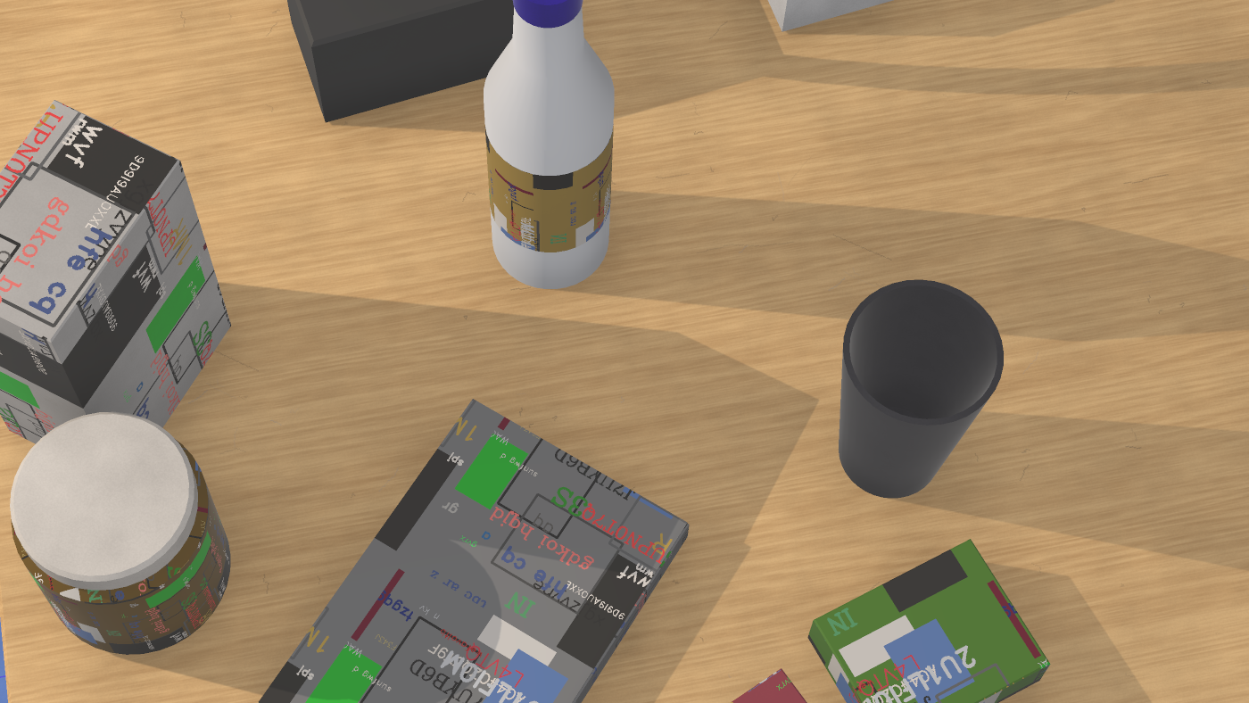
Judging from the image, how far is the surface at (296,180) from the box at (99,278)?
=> approximately 222 millimeters
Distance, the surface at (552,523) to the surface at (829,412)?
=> approximately 153 millimeters
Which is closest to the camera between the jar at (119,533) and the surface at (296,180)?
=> the jar at (119,533)
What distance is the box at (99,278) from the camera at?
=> approximately 939 millimeters
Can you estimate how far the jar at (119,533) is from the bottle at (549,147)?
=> approximately 254 millimeters
